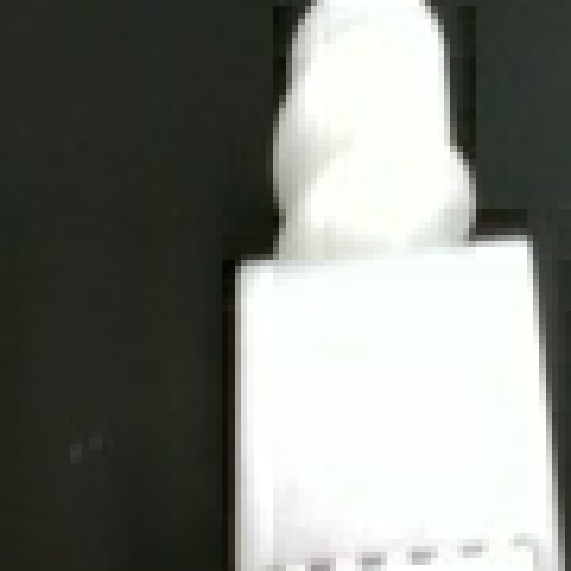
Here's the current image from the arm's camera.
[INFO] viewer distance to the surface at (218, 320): 14 cm.
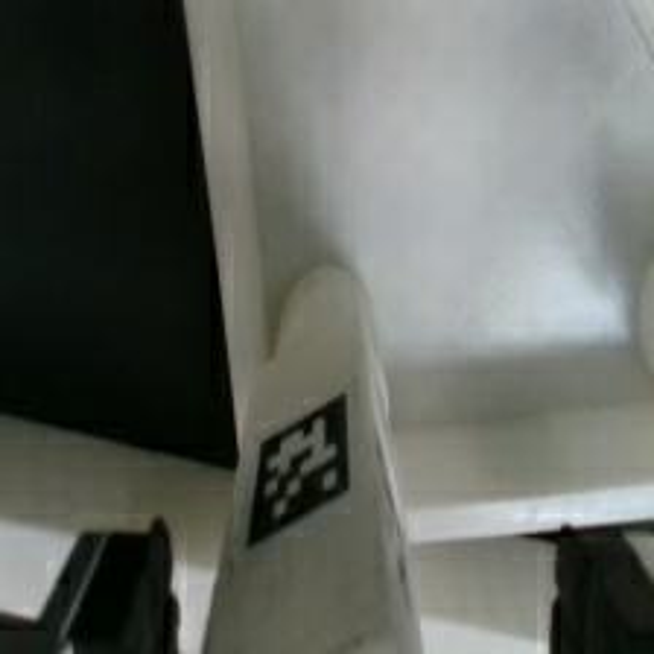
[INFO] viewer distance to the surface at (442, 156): 14 cm.
